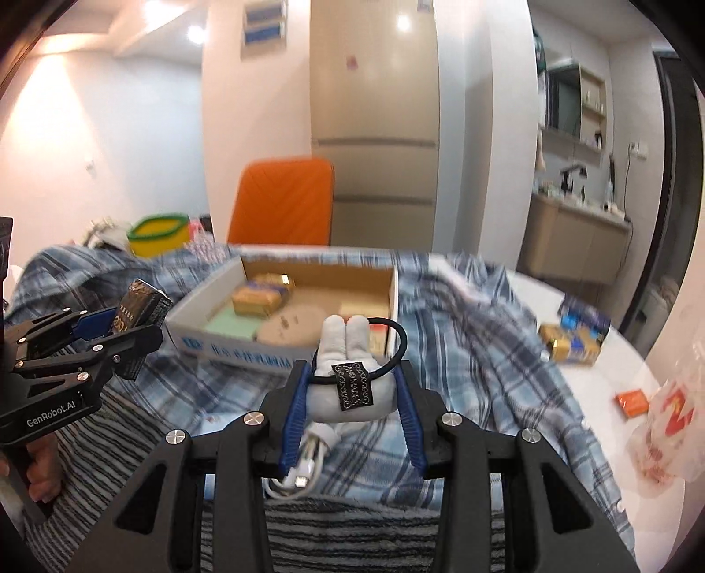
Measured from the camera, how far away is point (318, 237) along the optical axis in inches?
26.19

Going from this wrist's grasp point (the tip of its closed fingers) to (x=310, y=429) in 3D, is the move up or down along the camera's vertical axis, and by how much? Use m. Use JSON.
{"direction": "down", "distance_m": 0.060}

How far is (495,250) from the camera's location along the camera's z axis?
1.173m

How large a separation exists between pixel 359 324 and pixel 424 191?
3.399 feet

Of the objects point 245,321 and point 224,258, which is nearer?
point 245,321

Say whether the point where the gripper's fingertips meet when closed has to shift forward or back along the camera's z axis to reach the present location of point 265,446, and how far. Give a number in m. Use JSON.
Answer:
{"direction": "back", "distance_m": 0.063}

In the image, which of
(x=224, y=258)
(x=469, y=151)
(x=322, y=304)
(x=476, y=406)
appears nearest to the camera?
(x=476, y=406)

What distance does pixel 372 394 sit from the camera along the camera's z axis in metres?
0.106

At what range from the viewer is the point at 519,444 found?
56mm

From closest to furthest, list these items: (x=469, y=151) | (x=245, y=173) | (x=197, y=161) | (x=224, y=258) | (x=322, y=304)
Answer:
(x=322, y=304) → (x=224, y=258) → (x=245, y=173) → (x=469, y=151) → (x=197, y=161)

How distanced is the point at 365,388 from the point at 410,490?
0.334ft

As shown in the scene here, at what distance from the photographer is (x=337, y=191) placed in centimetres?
106.4

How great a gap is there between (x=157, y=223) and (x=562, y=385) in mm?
749

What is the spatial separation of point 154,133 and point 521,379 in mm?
3391

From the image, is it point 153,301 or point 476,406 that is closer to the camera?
point 153,301

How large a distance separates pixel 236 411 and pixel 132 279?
0.863ft

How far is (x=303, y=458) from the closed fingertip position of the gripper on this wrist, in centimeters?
8.8

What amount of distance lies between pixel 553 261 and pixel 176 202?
11.702ft

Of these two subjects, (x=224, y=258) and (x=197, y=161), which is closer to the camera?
(x=224, y=258)

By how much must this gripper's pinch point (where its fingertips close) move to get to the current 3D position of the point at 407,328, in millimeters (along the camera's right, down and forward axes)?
(64, 0, 184)

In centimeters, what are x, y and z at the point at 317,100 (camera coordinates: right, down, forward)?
(-14.0, -78.6, 86.8)

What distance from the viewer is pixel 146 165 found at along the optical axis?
6.490 ft

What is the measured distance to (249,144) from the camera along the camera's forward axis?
1.428m

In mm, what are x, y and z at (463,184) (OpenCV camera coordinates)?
(645, -654, 1386)

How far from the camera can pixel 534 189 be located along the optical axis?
1.055 m

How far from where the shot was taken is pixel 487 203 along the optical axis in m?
1.067

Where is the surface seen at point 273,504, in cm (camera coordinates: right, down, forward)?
(-4.6, 12.1, 11.9)
